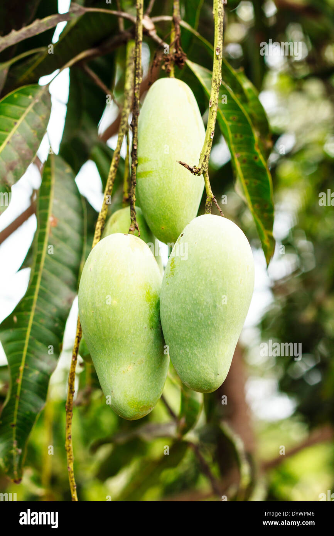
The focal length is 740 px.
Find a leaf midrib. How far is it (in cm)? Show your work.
Pixel: (32, 314)
Edge pixels: (15, 471), (51, 158)
Apparent size = √((51 − 15)² + (471 − 158)²) = 315 px
Actual size ≈ 26.2 cm
Distance from the camera = focal length × actual size ÷ apparent size = 740 × 26.2 ÷ 315 = 61.5 cm
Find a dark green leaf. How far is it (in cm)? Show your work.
Pixel: (244, 158)
Edge pixels: (188, 60), (269, 262)
Apparent size = √((269 − 188)² + (262 − 60)²) = 218 px
Actual size ≈ 18.5 cm
Distance from the camera = focal length × actual size ÷ apparent size = 740 × 18.5 ÷ 218 = 62.8 cm
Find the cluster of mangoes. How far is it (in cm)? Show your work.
Pixel: (188, 276)
Edge pixels: (143, 416), (181, 83)
Apparent size = √((181 − 143)² + (416 − 83)²) = 335 px
Actual size ≈ 21.5 cm
Distance from the camera = focal length × actual size ÷ apparent size = 740 × 21.5 ÷ 335 = 47.5 cm
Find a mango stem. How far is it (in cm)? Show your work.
Pixel: (97, 240)
Edge pixels: (71, 497), (132, 40)
Apparent size = √((132 − 71)² + (497 − 40)²) = 461 px
Actual size ≈ 31.6 cm
Distance from the camera = focal length × actual size ÷ apparent size = 740 × 31.6 ÷ 461 = 50.7 cm
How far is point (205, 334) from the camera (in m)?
0.462
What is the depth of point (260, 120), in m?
0.768
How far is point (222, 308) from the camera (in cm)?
45.9
